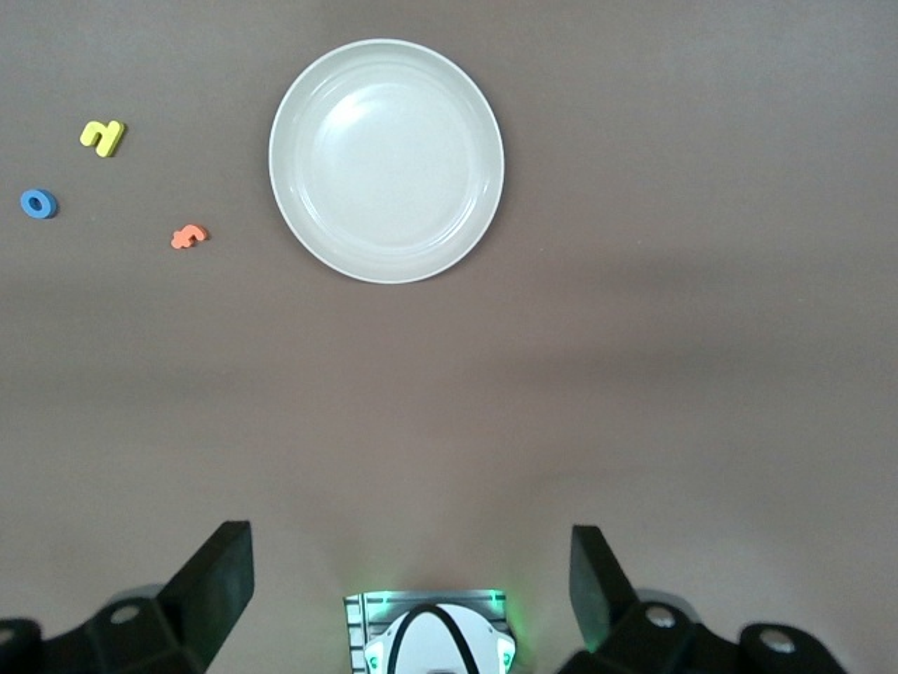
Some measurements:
the beige plate breadth (mm) = 198
the beige plate camera distance (mm) = 476
